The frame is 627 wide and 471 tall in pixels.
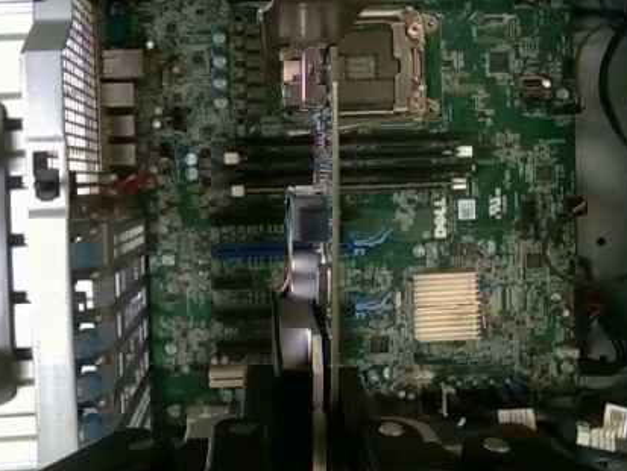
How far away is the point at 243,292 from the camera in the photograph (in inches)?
15.37

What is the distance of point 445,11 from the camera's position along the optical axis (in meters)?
0.391

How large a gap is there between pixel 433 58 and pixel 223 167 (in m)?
0.154

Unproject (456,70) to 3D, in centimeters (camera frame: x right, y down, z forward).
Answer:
(9.3, -10.8, 39.5)

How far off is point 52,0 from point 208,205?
17.1cm

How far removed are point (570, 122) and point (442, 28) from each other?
0.106 m

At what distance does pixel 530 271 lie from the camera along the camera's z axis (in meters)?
0.414

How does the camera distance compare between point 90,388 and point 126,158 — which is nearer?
point 90,388

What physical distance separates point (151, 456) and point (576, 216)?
0.363 meters

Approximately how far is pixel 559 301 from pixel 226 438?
1.167 ft

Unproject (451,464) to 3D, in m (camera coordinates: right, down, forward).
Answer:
(0.023, 0.038, 0.105)

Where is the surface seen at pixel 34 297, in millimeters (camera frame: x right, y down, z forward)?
(-112, 25, 233)

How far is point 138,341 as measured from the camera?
353mm

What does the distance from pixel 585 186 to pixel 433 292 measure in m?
0.132

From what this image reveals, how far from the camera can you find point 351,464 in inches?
4.96

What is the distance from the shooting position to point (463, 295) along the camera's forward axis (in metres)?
0.405

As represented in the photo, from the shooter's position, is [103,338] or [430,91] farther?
[430,91]

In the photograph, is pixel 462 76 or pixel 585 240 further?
pixel 585 240

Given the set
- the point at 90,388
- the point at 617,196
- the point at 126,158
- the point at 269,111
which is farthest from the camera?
the point at 617,196

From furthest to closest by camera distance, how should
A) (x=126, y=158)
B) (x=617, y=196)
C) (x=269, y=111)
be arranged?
(x=617, y=196) > (x=269, y=111) > (x=126, y=158)

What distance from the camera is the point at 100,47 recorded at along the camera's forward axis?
1.125 feet

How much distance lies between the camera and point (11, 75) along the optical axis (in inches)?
15.08

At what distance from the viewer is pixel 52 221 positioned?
0.231 metres
